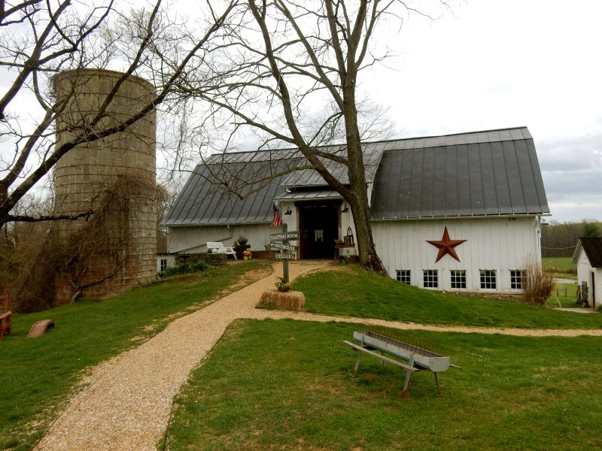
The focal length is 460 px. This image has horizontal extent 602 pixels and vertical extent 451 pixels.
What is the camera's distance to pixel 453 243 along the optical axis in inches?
746

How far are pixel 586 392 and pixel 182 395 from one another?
5699 mm

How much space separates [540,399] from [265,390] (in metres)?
3.75

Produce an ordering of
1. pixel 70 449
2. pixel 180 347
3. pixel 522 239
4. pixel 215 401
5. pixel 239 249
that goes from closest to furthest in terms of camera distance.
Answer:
pixel 70 449, pixel 215 401, pixel 180 347, pixel 522 239, pixel 239 249

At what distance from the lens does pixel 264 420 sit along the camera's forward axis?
18.5ft

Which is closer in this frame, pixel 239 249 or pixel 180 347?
pixel 180 347

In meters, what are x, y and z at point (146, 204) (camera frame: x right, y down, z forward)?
(-6.59, -0.91, 19.59)

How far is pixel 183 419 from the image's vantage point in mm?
5801

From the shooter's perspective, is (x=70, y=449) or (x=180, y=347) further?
(x=180, y=347)

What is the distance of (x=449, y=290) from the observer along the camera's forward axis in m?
18.9

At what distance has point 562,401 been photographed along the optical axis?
19.9 ft

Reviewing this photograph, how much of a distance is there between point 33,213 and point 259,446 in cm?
2550

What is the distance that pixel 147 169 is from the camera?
778 inches

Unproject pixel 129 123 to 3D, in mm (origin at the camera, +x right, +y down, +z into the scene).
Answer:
(-2611, -1548, 6980)

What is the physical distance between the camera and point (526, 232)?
1802cm

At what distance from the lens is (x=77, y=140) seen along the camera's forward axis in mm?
6133

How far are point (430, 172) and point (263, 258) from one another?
349 inches

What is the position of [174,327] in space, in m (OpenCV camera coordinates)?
(-3.00, 2.42, 10.93)

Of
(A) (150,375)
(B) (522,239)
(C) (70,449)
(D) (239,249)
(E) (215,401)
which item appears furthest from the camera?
(D) (239,249)

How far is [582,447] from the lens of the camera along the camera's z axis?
4715 mm

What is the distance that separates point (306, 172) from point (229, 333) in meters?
13.3

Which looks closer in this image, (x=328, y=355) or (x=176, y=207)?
(x=328, y=355)

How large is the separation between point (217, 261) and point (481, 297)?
10.9 meters
